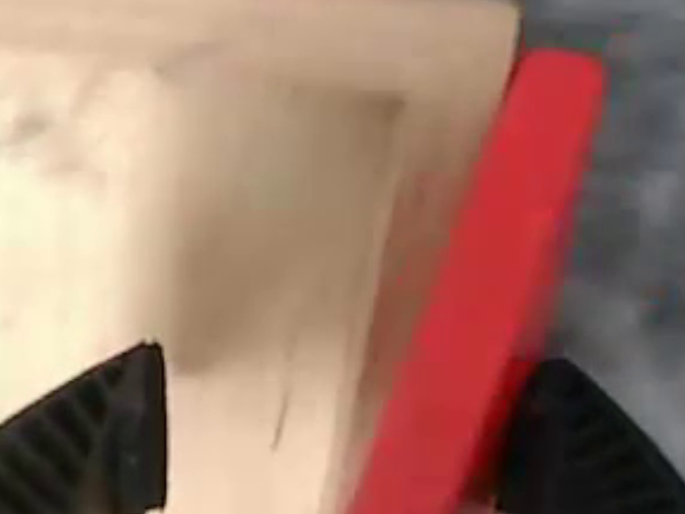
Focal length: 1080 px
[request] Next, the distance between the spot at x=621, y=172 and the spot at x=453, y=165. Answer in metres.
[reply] 0.022m
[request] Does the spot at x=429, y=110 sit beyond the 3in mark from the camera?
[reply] Yep
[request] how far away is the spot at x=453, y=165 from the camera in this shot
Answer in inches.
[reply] 5.3in
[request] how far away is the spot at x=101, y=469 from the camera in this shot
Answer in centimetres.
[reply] 10.9cm
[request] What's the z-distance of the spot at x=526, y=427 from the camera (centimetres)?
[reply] 11.8cm
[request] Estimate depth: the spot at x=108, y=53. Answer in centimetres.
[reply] 12.6cm
